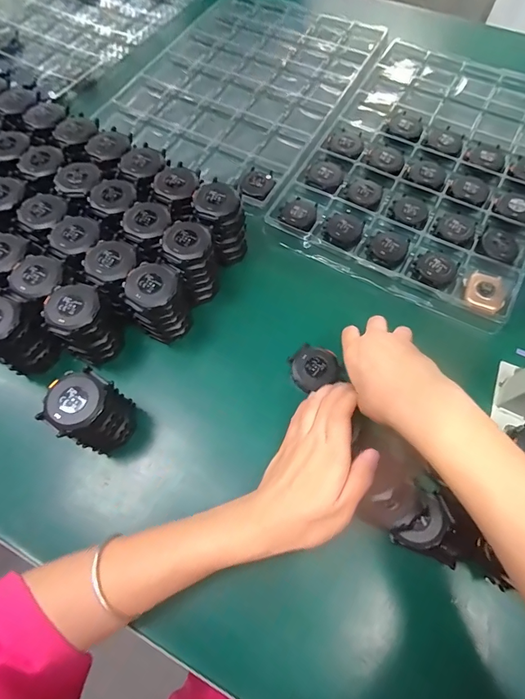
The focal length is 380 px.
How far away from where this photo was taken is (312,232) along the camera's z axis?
0.46 m

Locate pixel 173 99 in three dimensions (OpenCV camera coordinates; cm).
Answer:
(-13.6, -38.0, 57.4)

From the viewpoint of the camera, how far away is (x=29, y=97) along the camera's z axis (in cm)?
46.3

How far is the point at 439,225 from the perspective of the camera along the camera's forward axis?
46.4cm

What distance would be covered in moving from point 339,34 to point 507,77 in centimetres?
27.9

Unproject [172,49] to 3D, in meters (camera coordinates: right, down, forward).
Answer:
(-0.149, -0.495, 0.623)

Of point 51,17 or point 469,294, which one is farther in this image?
point 51,17

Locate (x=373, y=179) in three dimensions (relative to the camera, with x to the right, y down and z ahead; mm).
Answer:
(145, -222, 494)

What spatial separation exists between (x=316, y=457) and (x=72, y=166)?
0.40m

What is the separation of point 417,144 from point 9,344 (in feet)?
1.81

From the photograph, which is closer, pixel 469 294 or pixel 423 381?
pixel 423 381

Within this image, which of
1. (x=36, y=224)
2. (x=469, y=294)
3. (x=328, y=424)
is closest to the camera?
(x=328, y=424)

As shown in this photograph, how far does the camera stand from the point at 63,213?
38.8cm

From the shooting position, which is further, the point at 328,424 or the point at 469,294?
the point at 469,294

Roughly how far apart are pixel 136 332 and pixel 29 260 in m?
0.12

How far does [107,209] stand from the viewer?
0.39 metres

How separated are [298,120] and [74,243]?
15.14 inches

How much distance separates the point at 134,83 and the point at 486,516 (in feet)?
2.27

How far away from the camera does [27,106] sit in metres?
0.46

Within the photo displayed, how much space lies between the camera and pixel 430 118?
545mm

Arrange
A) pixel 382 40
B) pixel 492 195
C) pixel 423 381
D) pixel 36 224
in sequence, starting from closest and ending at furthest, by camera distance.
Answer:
pixel 423 381 < pixel 36 224 < pixel 492 195 < pixel 382 40

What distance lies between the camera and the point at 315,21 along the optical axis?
64.9cm

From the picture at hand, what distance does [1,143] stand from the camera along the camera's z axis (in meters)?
0.43
